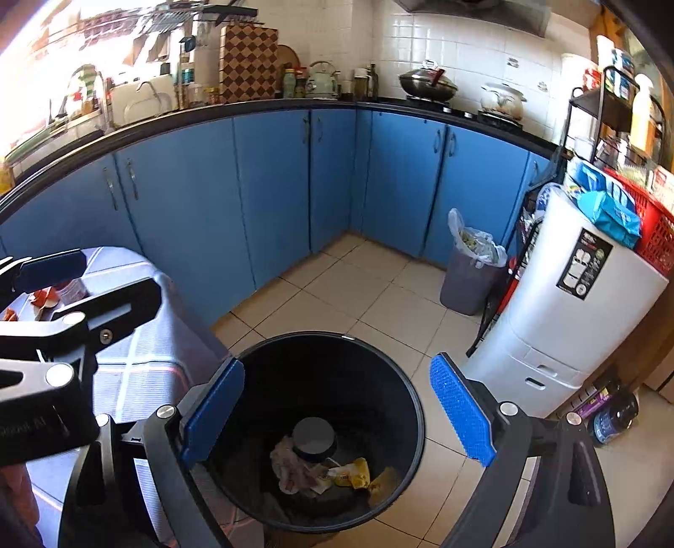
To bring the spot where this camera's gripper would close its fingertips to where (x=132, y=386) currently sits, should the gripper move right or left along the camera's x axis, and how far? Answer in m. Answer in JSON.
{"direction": "left", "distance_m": 0.167}

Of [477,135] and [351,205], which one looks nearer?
[477,135]

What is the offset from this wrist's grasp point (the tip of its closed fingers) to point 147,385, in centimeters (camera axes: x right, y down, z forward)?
(-15.0, 4.1, 2.4)

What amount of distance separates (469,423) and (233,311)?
105.6cm

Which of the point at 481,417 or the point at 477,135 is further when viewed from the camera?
the point at 477,135

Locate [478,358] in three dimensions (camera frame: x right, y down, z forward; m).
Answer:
(0.425, 0.217, 0.671)

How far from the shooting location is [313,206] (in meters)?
1.138

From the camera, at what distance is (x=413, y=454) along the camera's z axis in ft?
0.635

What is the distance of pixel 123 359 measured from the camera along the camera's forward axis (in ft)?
0.545

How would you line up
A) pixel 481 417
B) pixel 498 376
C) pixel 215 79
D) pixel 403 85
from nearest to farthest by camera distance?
pixel 481 417 < pixel 498 376 < pixel 215 79 < pixel 403 85

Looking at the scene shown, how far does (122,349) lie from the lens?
17.3 centimetres

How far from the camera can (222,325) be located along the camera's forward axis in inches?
37.52

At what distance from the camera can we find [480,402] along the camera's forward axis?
72mm

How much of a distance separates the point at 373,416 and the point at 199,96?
130.9 centimetres

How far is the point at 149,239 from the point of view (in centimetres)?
56.8

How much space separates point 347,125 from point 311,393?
115.1 centimetres

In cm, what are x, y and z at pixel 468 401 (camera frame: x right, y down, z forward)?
(4.6, 4.0, 7.5)

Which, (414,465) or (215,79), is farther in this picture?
(215,79)

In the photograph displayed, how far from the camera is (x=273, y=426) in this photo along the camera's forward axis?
1.269ft

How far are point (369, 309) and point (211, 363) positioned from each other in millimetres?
881

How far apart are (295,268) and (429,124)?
92.7 centimetres

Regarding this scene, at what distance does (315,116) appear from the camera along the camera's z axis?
871mm

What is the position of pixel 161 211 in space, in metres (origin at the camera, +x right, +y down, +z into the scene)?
(-0.476, -0.205, 0.568)

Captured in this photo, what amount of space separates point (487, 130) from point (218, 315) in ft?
4.341

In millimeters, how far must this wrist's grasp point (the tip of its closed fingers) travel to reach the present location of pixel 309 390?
273

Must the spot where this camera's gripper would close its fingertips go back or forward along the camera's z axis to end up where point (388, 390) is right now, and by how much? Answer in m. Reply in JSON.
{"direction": "forward", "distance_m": 0.151}

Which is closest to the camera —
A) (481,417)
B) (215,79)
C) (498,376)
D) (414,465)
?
(481,417)
